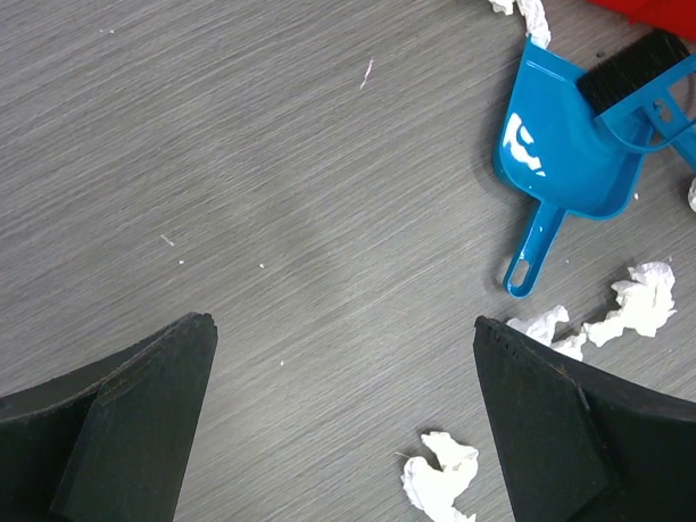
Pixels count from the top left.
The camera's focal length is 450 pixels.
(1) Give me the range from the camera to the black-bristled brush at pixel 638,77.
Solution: Approx. 13.5 inches
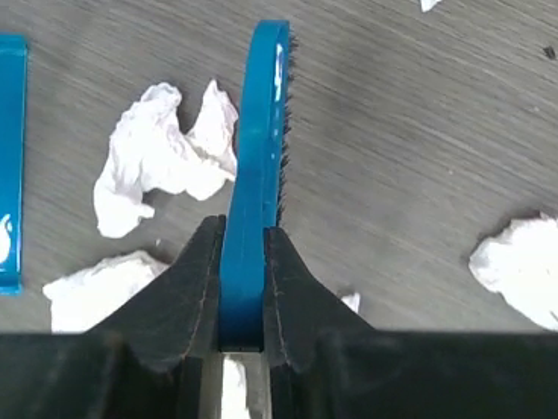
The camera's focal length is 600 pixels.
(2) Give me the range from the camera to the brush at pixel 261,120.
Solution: Approx. 6.4 inches
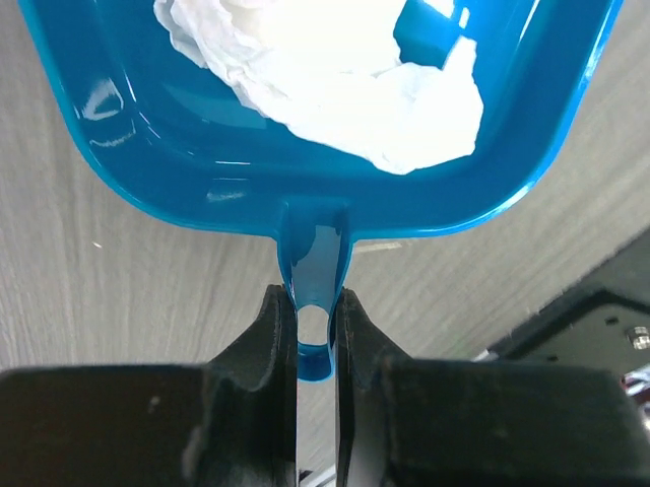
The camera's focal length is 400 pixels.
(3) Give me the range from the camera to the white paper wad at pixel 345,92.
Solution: Approx. 4.1 inches
